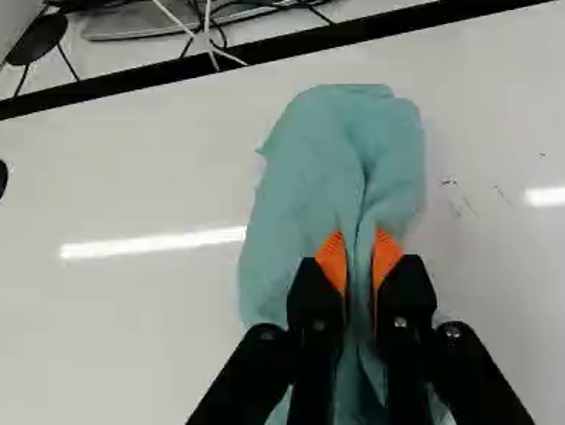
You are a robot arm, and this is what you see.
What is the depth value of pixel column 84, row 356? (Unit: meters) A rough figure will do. 0.29 m
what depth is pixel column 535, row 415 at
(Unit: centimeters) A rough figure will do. 17 cm
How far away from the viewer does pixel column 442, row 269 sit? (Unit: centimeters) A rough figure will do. 21 cm
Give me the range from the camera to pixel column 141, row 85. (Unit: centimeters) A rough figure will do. 41 cm
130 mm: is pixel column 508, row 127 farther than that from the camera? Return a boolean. true
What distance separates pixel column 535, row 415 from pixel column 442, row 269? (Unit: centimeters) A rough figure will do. 9 cm
